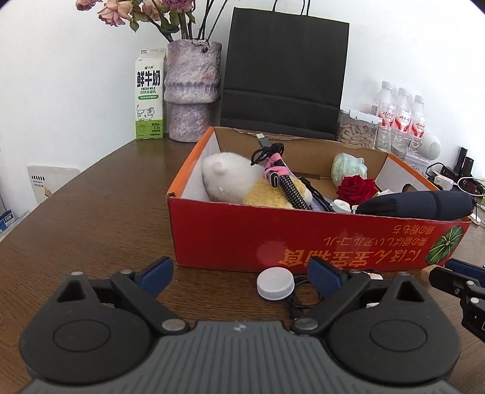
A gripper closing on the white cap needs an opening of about 0.030 m.
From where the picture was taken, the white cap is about 0.166 m away.
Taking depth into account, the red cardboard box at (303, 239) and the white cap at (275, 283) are 0.040 m apart.
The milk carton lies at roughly 0.477 m from the camera.
